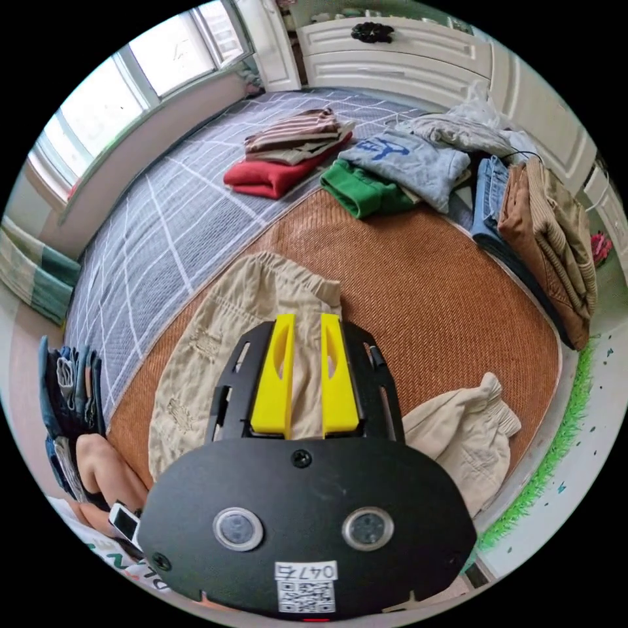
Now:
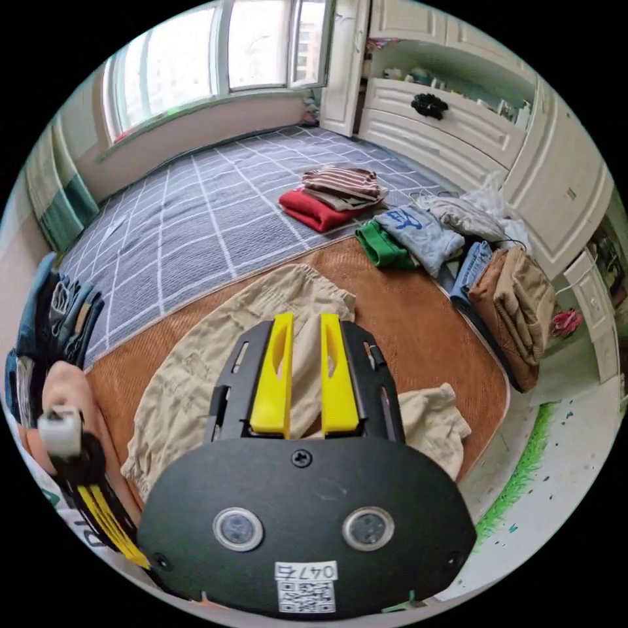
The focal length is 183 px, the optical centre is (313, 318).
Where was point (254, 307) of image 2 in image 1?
[213, 329]
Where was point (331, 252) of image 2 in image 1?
[294, 218]
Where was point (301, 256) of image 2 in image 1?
[258, 238]
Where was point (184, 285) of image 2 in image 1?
[150, 320]
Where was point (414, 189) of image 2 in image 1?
[388, 117]
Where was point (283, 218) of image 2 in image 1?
[233, 198]
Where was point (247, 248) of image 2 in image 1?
[200, 252]
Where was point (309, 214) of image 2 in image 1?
[258, 182]
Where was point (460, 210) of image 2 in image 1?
[451, 124]
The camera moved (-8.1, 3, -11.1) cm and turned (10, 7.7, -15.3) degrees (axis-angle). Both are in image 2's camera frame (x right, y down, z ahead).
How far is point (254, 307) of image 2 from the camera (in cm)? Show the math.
In image 1: (213, 329)
Lens distortion: too large to triangulate
Estimated depth ≈ 36.1 cm
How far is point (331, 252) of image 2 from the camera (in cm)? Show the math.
In image 1: (294, 218)
Lens distortion: too large to triangulate
Estimated depth ≈ 44.3 cm
